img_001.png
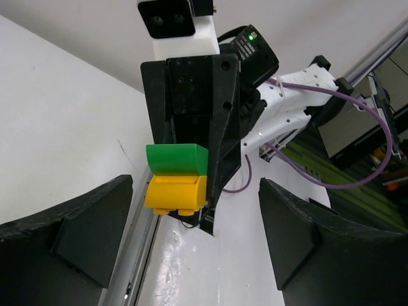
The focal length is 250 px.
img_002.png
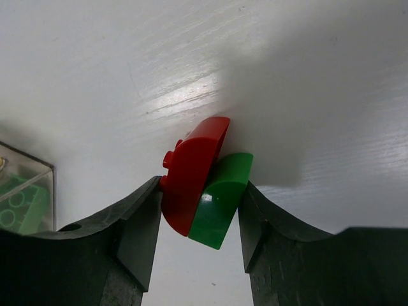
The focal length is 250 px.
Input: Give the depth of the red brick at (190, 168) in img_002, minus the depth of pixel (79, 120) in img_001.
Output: -0.442 meters
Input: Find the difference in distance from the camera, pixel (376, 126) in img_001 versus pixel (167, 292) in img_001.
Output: ~2.642 meters
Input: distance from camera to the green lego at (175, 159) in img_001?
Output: ~0.150 meters
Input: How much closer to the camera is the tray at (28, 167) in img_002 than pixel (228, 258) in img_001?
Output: 0.358 meters
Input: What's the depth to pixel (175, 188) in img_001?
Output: ~0.150 meters
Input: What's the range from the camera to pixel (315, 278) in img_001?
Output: ~0.073 meters
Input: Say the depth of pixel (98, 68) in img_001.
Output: ~0.755 meters
